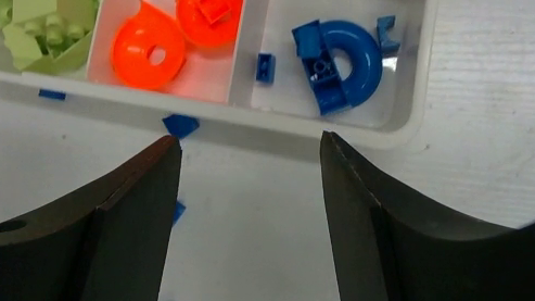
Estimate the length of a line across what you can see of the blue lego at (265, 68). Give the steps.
Real span ~ 1.6 cm
Opposite edges: (264, 81), (267, 53)
Span in pixels = sqrt((267 - 264)**2 + (81 - 53)**2) = 28 px
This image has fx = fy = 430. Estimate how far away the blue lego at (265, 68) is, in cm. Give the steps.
Distance from the camera = focal length * real span / span in pixels = 430 * 1.6 / 28 = 24.6 cm
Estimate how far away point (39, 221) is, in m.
0.077
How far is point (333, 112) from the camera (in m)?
0.222
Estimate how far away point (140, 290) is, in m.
0.100
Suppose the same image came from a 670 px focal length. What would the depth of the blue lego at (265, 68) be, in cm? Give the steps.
Distance from the camera = focal length * real span / span in pixels = 670 * 1.6 / 28 = 38.3 cm
